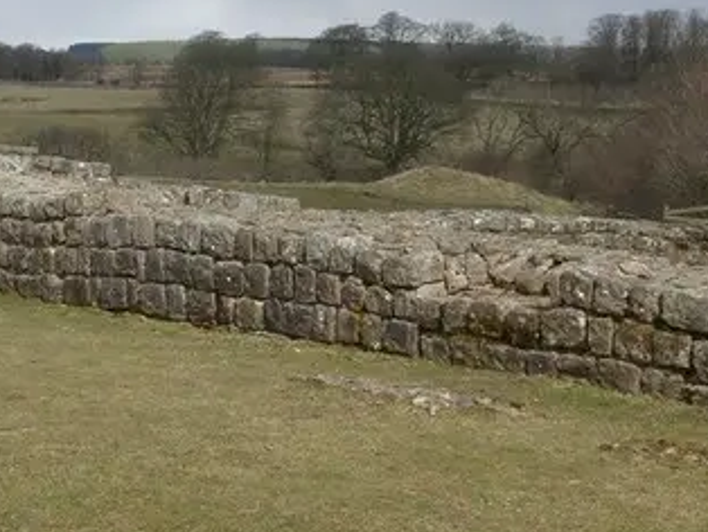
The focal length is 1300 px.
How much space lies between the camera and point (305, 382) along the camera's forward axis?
1035 centimetres

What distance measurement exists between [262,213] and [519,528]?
8643mm

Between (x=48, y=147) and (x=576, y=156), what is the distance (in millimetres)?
24593

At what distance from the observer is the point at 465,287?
11.9 metres

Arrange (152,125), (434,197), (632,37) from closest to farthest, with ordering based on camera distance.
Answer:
(434,197) < (152,125) < (632,37)

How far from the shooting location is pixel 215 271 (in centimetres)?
1301

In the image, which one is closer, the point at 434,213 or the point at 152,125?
the point at 434,213

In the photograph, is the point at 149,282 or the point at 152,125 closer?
the point at 149,282

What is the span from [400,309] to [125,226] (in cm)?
364

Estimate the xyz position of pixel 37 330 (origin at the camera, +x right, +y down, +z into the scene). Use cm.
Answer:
(-314, 64, 1275)

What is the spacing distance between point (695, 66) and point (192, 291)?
45.0 meters

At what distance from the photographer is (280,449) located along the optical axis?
8.19 meters

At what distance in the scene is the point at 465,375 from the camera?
434 inches

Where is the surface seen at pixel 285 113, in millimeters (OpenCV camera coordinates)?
(-3321, -7354, 62370)

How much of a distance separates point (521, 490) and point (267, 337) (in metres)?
5.33

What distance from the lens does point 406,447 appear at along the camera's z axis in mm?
8393

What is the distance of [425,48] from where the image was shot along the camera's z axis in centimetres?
6494

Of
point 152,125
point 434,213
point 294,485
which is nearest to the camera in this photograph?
point 294,485

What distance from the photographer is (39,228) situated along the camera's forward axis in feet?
48.5

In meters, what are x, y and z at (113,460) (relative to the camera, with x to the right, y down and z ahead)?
(-1.43, 1.16, 7.74)

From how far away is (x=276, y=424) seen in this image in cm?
885

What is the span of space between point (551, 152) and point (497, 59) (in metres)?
8.42

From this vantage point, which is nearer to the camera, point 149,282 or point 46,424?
point 46,424
